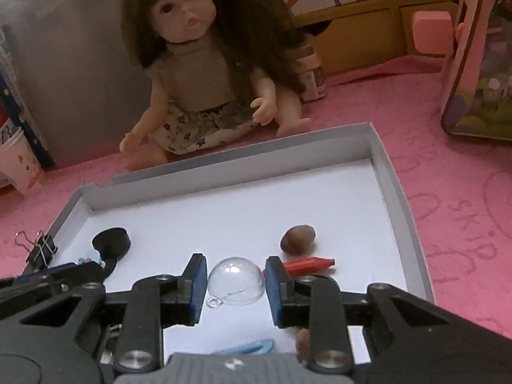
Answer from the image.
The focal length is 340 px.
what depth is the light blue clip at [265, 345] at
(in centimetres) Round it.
17 cm.
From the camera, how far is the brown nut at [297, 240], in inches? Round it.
8 in.
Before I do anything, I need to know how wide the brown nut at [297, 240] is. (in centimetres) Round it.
2 cm.
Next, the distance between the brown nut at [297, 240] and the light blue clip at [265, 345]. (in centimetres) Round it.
7 cm.
